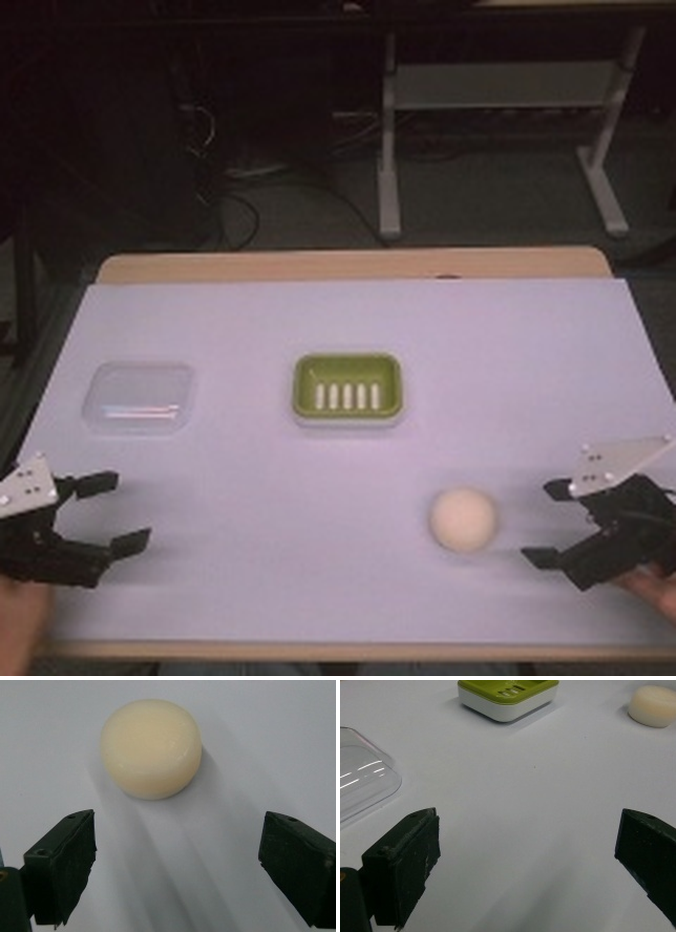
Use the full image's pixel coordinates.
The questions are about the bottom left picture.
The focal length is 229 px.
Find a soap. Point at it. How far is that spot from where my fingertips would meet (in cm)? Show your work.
Where the fingertips would meet: at (172, 819), depth ≈ 11.2 cm
Soap: at (152, 748), depth ≈ 13.7 cm
Ahead = object depth − fingertip depth = 13.7 − 11.2 = 2.5 cm
Right of the fingertips ≈ -1.0 cm
Down from the fingertips ≈ -4.1 cm
Distance = √(ahead² + right² + down²) = √(2.5² + (-1.0)² + (-4.1)²) = 4.9 cm
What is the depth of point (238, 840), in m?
0.15
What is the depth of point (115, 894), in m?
0.14
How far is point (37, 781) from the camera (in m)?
0.17
